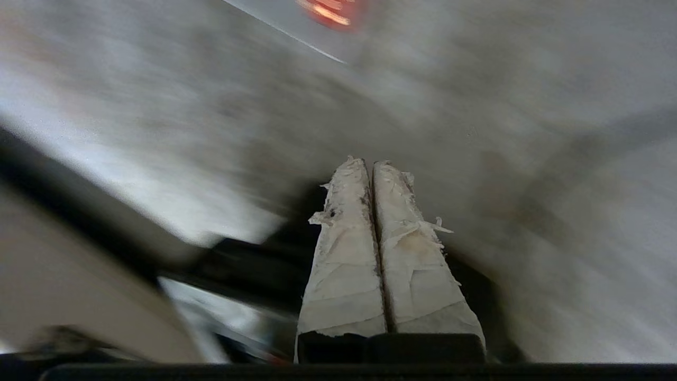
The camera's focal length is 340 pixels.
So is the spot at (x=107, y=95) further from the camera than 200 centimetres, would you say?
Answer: no
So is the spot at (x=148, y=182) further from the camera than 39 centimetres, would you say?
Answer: yes
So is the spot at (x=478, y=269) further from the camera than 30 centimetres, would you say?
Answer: yes
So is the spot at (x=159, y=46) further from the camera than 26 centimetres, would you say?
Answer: yes
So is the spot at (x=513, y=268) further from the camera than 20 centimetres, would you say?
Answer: yes
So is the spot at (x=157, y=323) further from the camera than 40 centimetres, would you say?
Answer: yes
